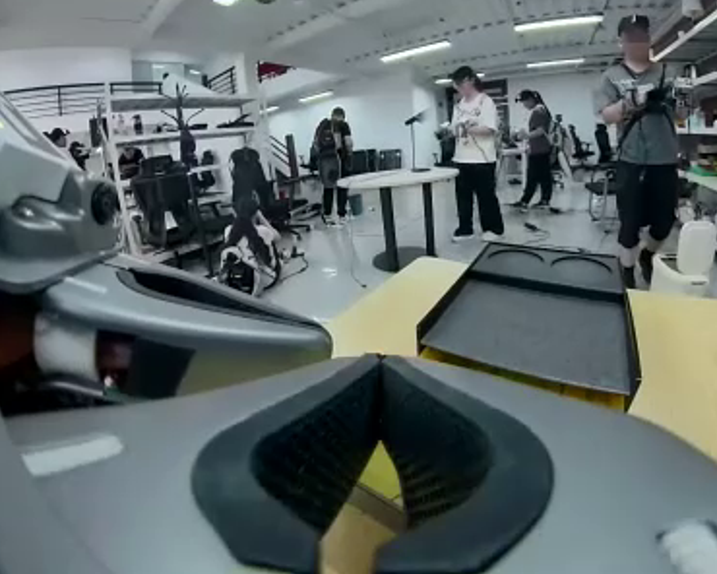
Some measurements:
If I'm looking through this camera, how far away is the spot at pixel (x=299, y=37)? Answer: 6.25 meters.
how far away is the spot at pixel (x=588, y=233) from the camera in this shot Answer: 4.58 meters.
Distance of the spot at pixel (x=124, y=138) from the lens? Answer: 4.41 meters.
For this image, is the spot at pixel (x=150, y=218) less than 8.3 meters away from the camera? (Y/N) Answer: Y.
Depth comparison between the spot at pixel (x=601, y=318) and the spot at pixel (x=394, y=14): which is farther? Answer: The spot at pixel (x=394, y=14).
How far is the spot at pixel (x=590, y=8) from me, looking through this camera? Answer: 4.28 meters.
